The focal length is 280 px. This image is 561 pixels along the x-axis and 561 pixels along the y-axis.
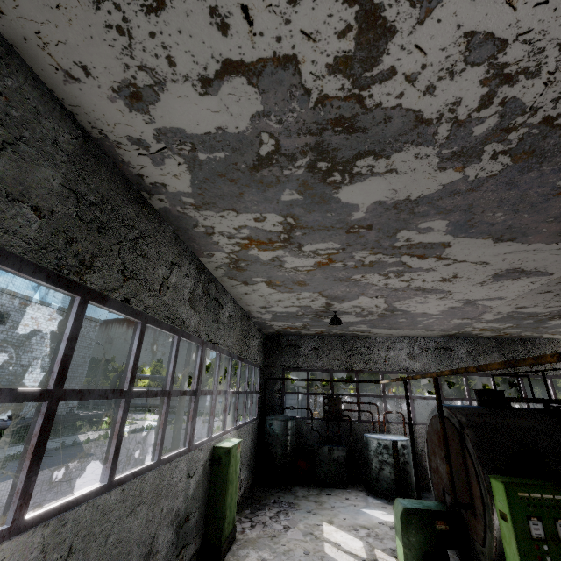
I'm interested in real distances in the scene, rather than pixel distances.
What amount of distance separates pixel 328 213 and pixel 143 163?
299 centimetres

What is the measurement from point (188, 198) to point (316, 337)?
1258 centimetres

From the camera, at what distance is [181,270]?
5941mm

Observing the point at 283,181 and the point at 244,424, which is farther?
the point at 244,424

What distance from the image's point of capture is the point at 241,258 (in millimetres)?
6770

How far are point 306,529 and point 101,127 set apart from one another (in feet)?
37.0

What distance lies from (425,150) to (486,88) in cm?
84

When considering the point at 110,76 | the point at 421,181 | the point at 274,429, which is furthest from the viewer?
the point at 274,429

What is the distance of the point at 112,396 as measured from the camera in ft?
13.0

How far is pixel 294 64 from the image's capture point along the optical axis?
271 centimetres

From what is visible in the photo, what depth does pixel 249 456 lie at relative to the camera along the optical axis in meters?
11.8

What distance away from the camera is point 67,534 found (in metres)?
3.17

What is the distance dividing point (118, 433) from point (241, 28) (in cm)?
512

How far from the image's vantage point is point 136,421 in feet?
111

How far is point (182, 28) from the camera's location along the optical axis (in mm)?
2467

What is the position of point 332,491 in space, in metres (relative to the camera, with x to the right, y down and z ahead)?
(2.24, 9.05, 12.05)

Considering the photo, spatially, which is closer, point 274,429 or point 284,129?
point 284,129

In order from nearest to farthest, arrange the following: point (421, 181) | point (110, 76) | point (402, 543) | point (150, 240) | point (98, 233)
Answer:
1. point (110, 76)
2. point (98, 233)
3. point (421, 181)
4. point (150, 240)
5. point (402, 543)

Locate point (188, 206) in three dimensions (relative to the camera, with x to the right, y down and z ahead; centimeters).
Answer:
(-160, -129, 490)

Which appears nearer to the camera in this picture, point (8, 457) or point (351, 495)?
point (351, 495)

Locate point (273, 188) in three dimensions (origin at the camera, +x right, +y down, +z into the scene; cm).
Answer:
(-12, -144, 439)

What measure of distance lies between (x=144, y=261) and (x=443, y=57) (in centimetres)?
465

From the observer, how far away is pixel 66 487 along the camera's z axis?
11.6 meters
